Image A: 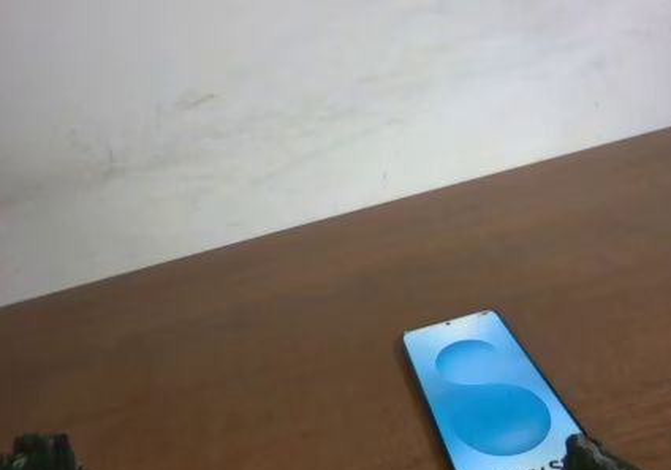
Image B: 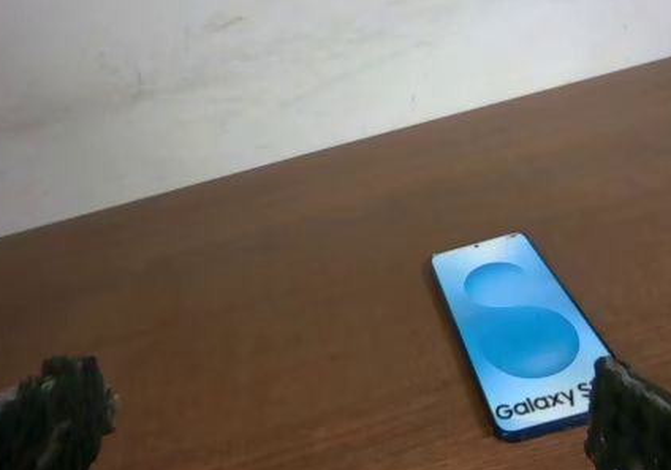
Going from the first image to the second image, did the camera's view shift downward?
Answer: yes
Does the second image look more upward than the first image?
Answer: no
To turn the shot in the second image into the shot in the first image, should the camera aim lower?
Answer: no
